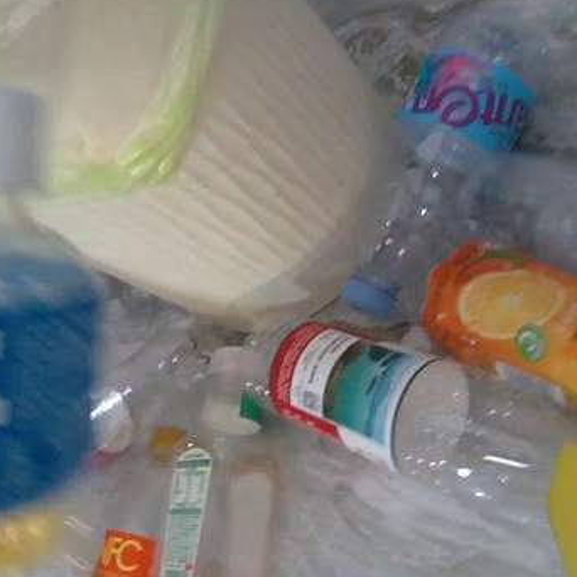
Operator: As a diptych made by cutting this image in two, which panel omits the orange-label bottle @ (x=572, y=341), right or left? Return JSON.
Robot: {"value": "left"}
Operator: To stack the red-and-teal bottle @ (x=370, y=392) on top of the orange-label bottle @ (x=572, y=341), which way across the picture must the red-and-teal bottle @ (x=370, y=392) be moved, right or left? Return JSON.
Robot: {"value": "right"}
